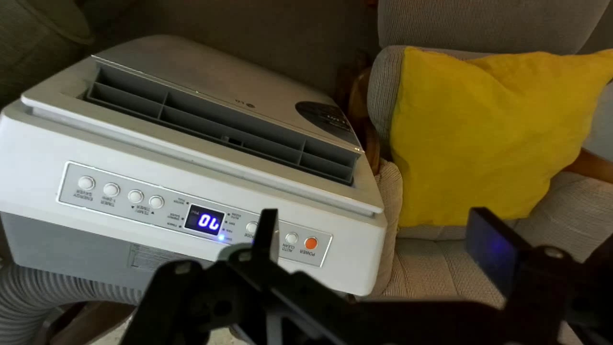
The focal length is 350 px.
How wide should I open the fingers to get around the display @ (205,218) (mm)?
41

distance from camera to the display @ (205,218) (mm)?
420

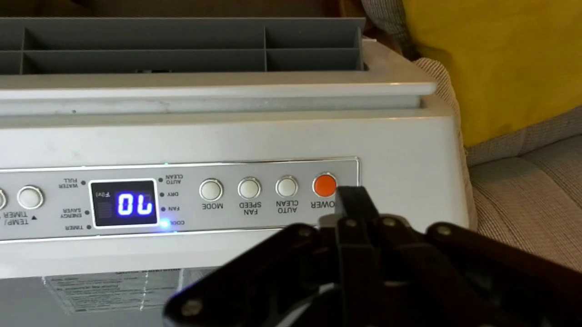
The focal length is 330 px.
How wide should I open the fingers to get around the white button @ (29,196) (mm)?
16

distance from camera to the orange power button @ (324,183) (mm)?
233

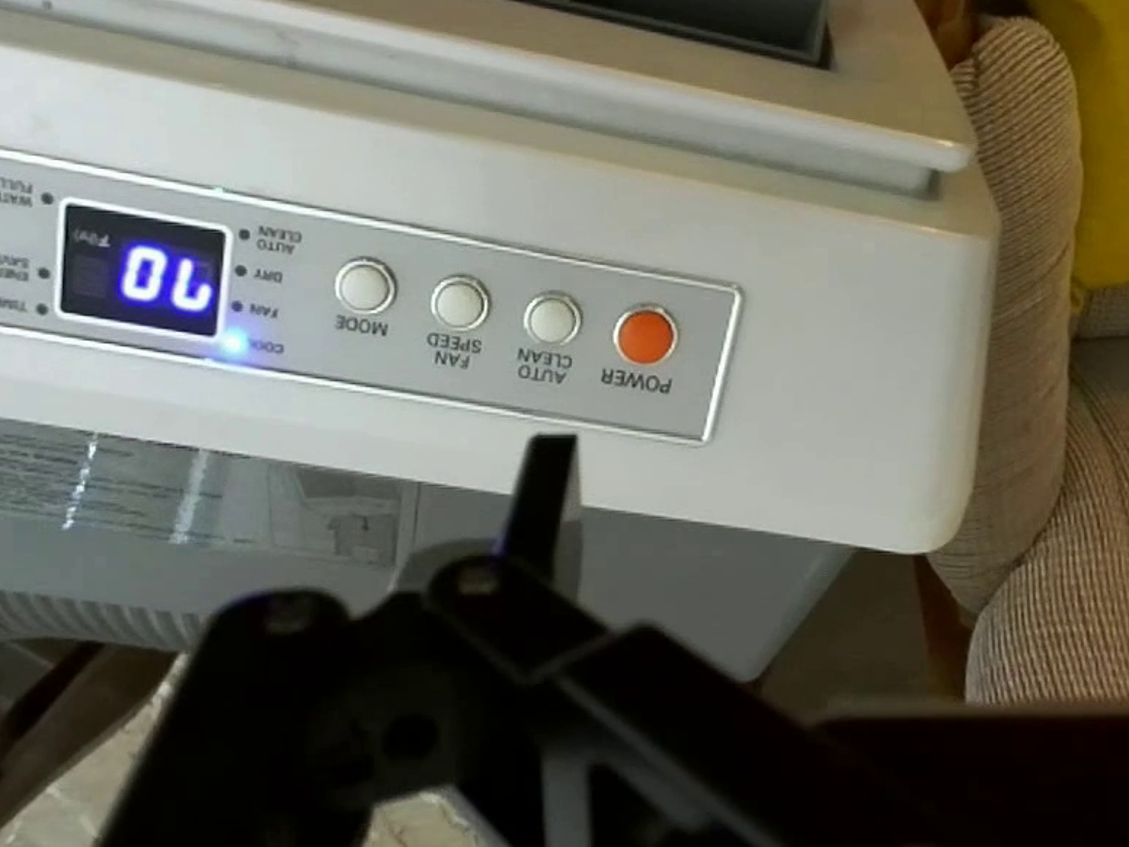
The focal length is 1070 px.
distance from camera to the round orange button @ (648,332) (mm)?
304

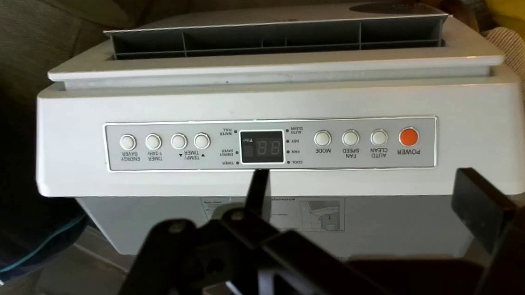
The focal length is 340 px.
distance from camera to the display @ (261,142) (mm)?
323

